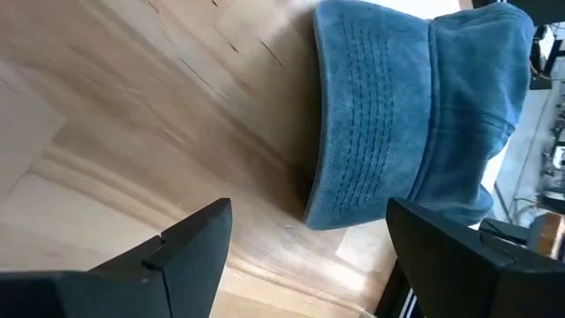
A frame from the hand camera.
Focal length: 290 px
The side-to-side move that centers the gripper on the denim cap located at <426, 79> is 2.5 inches to the right.
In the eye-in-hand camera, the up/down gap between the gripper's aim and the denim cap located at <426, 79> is 1.7 inches up.
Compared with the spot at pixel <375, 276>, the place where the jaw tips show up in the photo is higher.
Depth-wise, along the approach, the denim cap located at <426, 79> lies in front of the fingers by 2.4 inches.
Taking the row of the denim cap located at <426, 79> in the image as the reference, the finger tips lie below it.
